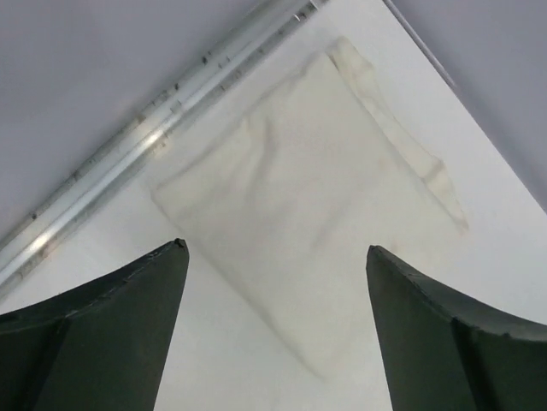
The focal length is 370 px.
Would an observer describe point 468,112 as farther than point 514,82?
Yes

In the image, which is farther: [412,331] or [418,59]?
[418,59]

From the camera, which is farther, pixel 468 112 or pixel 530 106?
pixel 468 112

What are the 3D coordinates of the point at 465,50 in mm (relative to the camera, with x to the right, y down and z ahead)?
(210, -168, 395)

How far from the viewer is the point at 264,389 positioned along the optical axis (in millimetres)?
385

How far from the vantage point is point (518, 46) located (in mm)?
337

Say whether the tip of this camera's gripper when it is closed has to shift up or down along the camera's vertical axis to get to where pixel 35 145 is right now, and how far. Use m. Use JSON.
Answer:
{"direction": "up", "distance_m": 0.062}

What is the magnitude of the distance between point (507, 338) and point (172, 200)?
0.338 metres

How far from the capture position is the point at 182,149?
0.367 m

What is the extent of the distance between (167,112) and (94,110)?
82 mm

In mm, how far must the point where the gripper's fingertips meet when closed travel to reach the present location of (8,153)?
217

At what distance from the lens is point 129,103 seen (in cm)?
33.1

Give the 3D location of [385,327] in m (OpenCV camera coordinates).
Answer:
(0.036, 0.039, 0.117)

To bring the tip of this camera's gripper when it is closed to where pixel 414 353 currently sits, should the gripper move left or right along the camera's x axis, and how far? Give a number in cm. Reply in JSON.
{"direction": "right", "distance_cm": 3.4}

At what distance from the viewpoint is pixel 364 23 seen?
399 mm

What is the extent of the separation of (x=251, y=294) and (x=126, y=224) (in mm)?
141

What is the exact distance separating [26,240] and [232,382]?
240mm

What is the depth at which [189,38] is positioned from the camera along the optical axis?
0.320 metres

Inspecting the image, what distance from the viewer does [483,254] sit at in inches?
16.90

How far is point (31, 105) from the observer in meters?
0.236

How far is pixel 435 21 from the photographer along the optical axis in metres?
0.398

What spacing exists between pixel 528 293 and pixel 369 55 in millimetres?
348

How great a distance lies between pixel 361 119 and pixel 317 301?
0.663 feet

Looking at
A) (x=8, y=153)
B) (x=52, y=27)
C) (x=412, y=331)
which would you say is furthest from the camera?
(x=8, y=153)

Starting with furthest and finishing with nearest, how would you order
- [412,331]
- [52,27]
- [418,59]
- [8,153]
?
[418,59] → [8,153] → [52,27] → [412,331]

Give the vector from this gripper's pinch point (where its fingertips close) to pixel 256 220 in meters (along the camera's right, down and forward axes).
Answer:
(-0.017, -0.003, 0.231)

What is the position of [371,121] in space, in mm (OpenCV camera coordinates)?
(107, -92, 401)
